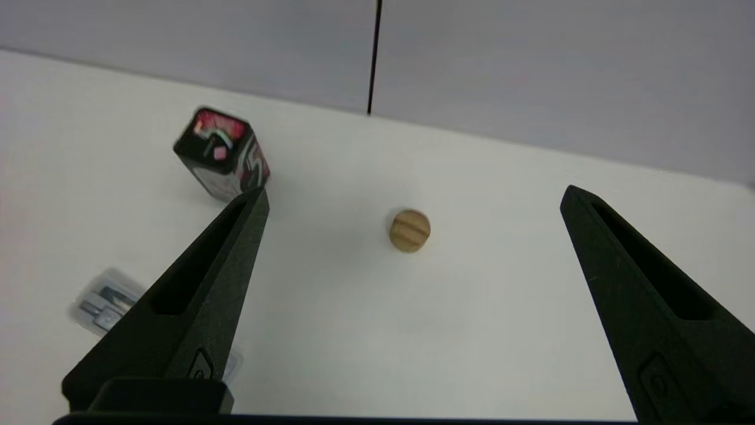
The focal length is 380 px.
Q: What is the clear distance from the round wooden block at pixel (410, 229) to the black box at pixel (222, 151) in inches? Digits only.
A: 4.4
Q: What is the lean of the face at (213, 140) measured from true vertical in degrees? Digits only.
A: 88
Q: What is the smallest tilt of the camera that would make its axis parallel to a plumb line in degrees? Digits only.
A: 22
